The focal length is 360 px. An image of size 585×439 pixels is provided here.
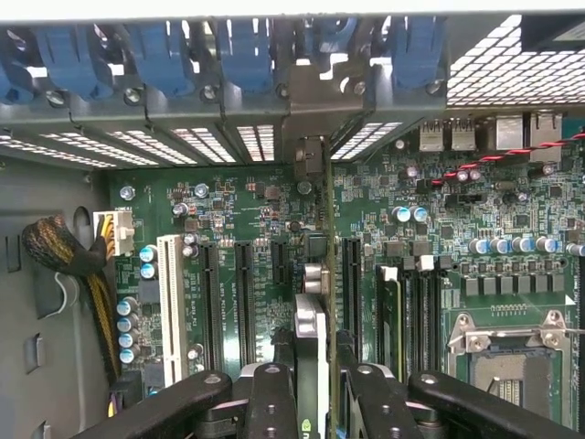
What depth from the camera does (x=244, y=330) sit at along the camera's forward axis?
0.209 m

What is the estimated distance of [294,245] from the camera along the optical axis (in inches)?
8.23

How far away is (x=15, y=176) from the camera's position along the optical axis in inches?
5.50

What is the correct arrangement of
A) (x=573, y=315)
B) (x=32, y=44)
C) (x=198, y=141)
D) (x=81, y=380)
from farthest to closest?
(x=573, y=315) → (x=81, y=380) → (x=198, y=141) → (x=32, y=44)

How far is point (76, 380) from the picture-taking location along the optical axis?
0.177m

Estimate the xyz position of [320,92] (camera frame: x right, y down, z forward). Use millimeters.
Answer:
(8, -36, 98)

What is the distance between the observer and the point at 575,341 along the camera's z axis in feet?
0.713

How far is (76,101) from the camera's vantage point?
0.095 m

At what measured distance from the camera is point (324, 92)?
0.098 m

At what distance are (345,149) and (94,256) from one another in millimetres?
119

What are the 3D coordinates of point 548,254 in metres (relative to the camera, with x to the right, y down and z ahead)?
(0.155, 0.019, 0.215)

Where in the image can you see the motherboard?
(257, 230)

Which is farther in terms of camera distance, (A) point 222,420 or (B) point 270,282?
(B) point 270,282

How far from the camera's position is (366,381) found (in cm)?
10.2

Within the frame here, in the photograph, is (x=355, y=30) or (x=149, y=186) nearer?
(x=355, y=30)

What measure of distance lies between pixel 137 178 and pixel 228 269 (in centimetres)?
7.3

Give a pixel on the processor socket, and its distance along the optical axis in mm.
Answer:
[512,358], 214 mm

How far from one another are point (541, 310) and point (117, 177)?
26.2 cm

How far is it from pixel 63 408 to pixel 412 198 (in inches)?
8.23
